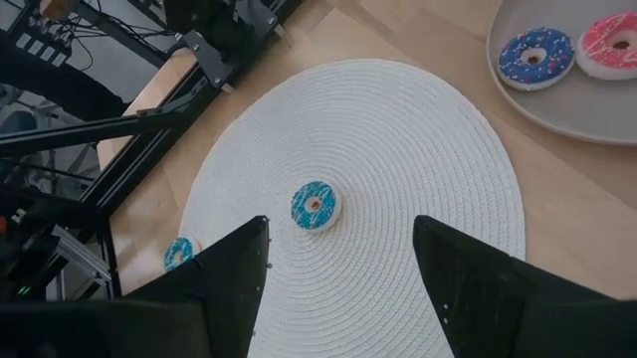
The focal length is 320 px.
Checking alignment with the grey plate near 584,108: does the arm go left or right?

That's right.

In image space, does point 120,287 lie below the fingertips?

Yes.

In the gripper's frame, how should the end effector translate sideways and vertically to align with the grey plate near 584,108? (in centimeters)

Shift 17.8 cm right and 2.3 cm up.

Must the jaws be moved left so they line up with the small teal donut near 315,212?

Yes.

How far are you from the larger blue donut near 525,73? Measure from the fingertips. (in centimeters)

Approximately 22.3 cm.

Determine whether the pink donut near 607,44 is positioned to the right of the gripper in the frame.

Yes.

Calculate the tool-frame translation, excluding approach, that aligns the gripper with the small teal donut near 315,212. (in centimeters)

It's 1.4 cm left and 7.7 cm down.

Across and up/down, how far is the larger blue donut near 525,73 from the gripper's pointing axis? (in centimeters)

It's 14.7 cm right and 4.6 cm up.

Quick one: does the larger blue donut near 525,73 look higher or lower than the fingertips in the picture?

The larger blue donut near 525,73 is higher in the picture.

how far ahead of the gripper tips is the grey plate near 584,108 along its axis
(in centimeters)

About 13.4 cm, forward only.

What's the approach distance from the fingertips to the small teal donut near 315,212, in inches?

6.7 in or so.

